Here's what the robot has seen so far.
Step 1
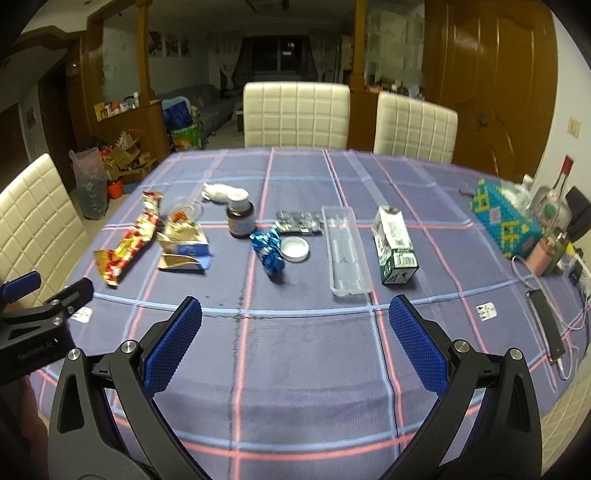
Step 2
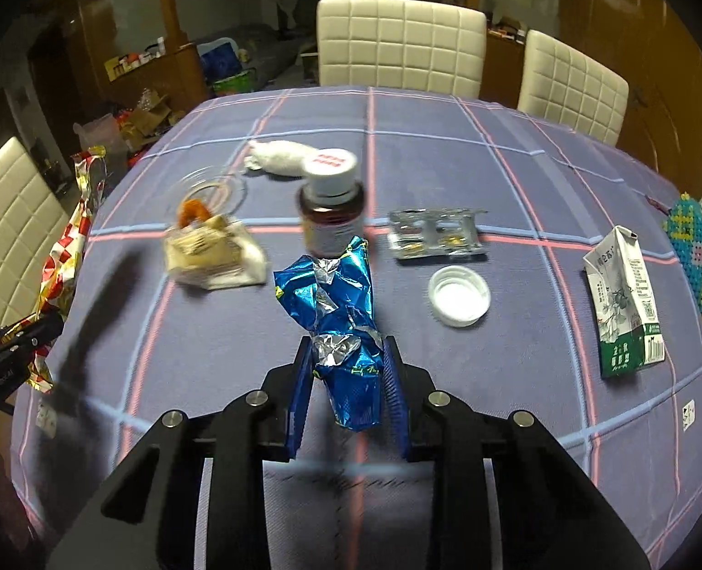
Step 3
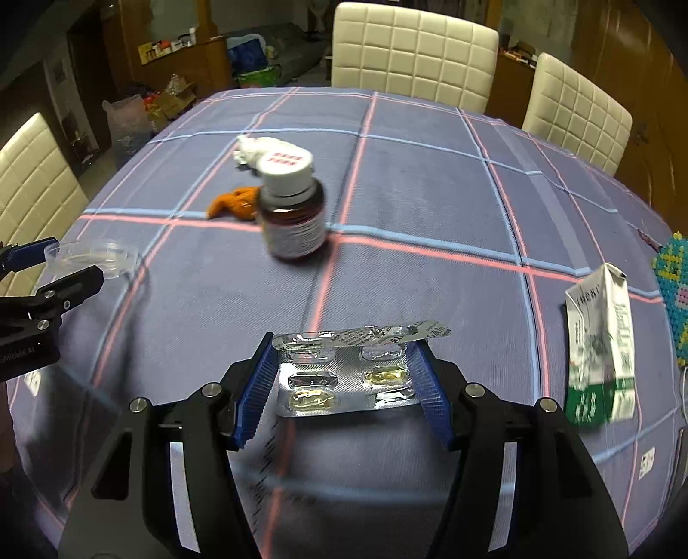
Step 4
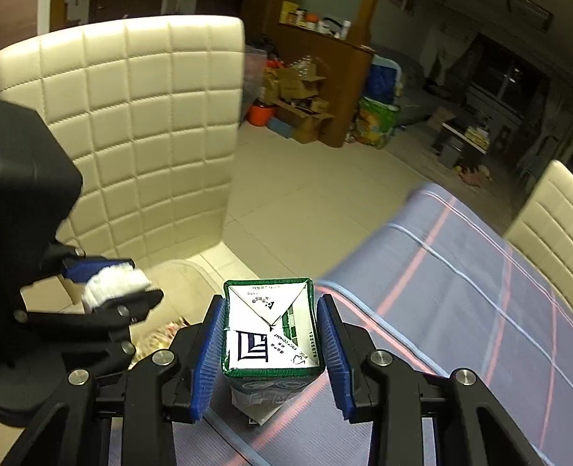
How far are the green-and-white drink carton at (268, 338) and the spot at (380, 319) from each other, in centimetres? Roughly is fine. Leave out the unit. 20
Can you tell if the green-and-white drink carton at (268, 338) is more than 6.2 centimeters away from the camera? Yep
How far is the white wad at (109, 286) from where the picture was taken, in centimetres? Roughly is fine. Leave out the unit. 15
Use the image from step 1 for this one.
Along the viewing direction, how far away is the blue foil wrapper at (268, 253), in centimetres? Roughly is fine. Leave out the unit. 29
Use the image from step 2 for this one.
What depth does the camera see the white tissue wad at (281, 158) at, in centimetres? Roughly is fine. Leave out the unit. 23
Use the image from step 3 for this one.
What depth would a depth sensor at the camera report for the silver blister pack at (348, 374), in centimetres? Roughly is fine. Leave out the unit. 11
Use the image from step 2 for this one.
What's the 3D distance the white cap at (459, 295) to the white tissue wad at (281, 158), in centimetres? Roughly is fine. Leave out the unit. 19
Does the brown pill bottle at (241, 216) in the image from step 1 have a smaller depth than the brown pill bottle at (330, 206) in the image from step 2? Nope
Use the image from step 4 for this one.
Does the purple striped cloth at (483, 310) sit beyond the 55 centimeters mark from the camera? Nope
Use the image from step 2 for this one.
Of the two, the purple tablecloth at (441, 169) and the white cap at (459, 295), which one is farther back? purple tablecloth
